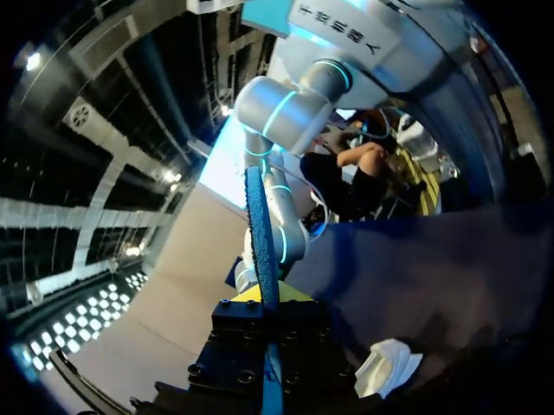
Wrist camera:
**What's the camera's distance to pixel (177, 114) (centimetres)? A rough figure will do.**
477cm.

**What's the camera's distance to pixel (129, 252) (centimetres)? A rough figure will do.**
580cm.

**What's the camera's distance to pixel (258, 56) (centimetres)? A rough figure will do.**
550cm.

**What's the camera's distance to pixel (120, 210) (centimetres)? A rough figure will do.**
438cm.

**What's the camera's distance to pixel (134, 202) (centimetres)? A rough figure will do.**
498cm.

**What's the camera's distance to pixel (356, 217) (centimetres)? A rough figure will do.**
139cm.

